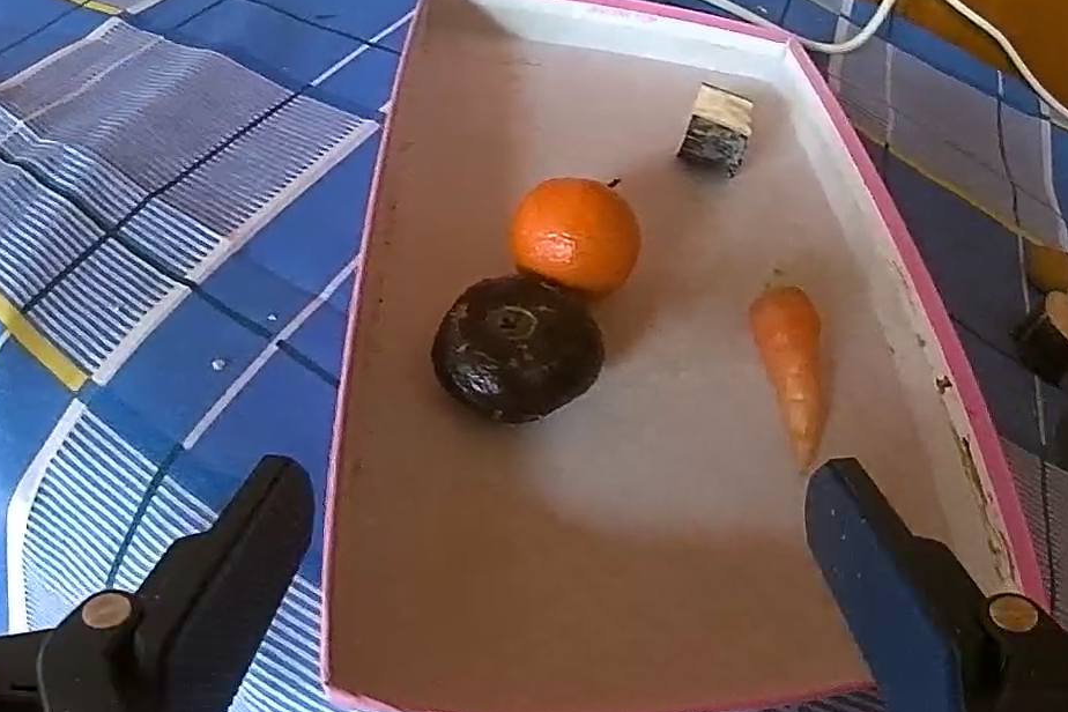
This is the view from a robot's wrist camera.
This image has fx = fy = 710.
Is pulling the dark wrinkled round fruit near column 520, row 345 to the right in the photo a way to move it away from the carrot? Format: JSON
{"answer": "no"}
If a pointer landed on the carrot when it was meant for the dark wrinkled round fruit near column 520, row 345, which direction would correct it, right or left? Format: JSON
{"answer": "left"}
